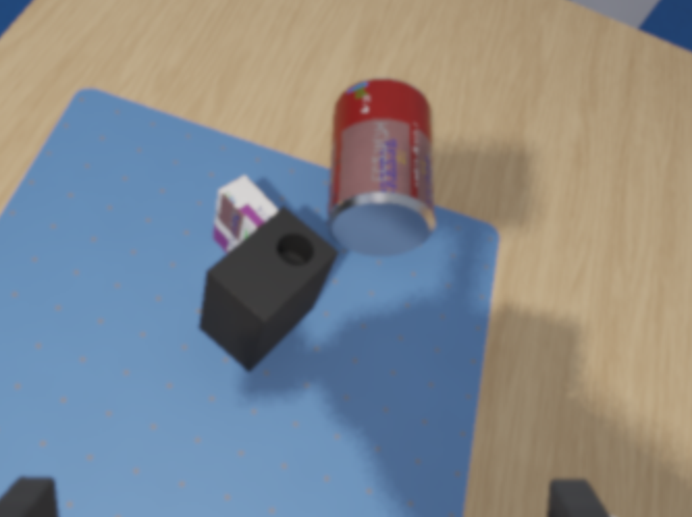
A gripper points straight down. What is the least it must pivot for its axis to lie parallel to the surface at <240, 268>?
90°
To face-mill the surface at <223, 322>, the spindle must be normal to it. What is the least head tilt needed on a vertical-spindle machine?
90°
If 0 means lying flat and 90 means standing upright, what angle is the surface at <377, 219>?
90°
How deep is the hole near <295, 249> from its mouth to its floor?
2.2 centimeters
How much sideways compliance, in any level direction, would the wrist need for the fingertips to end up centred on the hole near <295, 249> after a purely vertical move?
18.9 centimeters
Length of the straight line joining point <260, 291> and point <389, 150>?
14.2 centimeters
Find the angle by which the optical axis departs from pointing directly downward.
34°
